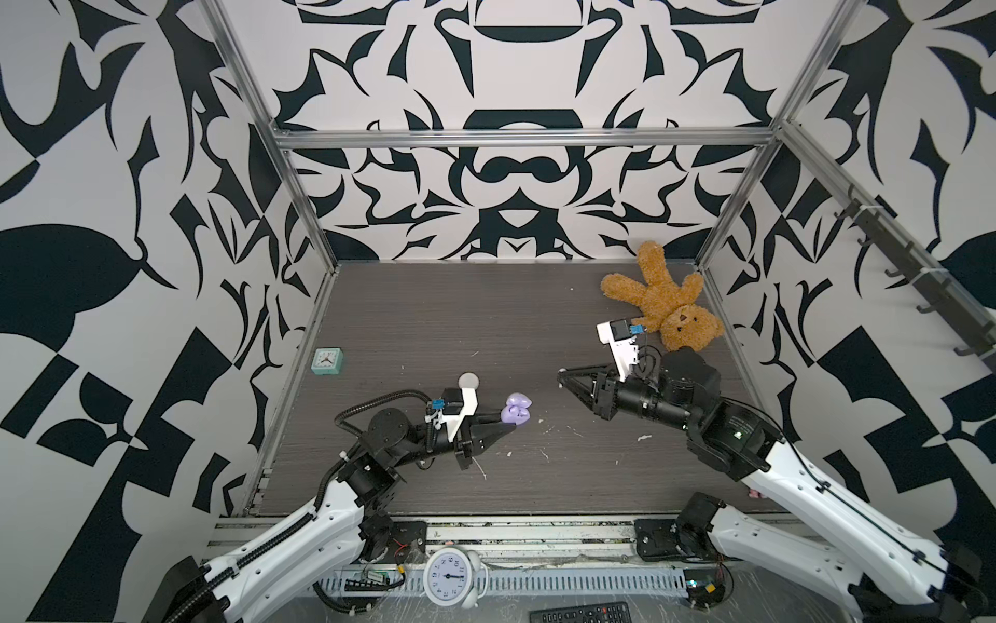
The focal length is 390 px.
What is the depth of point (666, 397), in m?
0.527
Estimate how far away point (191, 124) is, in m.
0.719
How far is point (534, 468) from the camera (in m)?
0.855
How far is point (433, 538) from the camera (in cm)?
76.4
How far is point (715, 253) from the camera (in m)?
1.225
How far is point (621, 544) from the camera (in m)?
0.769
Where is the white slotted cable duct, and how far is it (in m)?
(500, 581), 0.720 m
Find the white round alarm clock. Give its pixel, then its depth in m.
(452, 576), 0.698 m
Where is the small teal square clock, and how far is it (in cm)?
(329, 360), 99.0 cm
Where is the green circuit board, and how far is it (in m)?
(704, 588), 0.716 m
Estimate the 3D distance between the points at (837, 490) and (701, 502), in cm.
26.9
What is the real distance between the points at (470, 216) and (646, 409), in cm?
77.8
